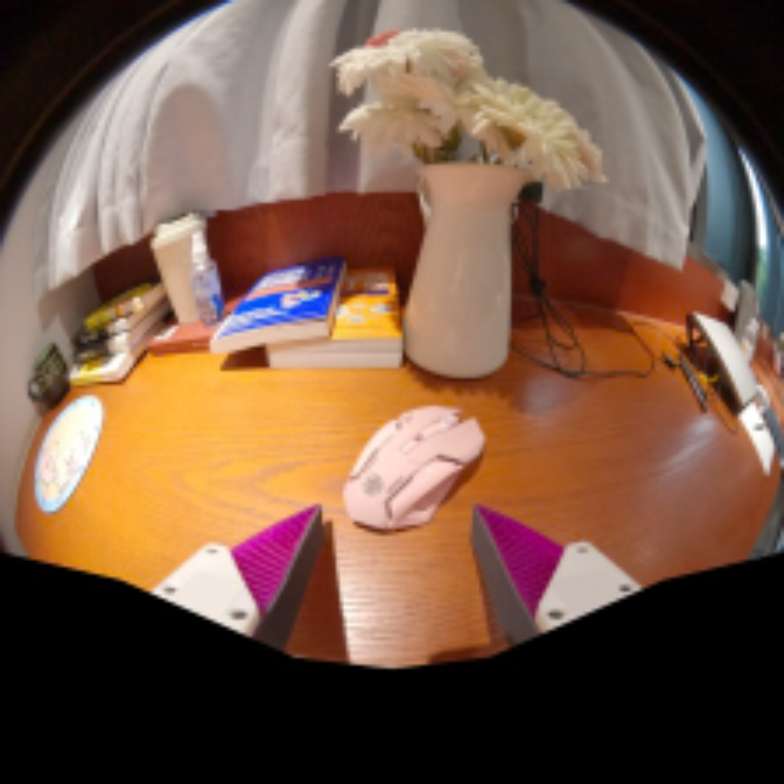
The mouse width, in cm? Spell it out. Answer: seven centimetres
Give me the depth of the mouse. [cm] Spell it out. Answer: twenty centimetres
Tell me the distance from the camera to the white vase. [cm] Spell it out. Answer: twenty-eight centimetres
